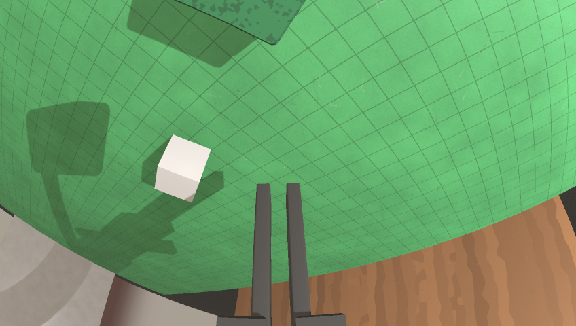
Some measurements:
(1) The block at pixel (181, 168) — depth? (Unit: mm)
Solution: ~174 millimeters
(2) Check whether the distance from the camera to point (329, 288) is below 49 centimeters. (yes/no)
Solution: no
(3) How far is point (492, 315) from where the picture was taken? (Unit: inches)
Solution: ~13.8 inches
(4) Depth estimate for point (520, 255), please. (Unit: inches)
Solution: ~14.6 inches
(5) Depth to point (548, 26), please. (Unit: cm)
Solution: ~9.4 centimeters
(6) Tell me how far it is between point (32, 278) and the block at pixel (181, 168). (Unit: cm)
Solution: ~189.0 centimeters
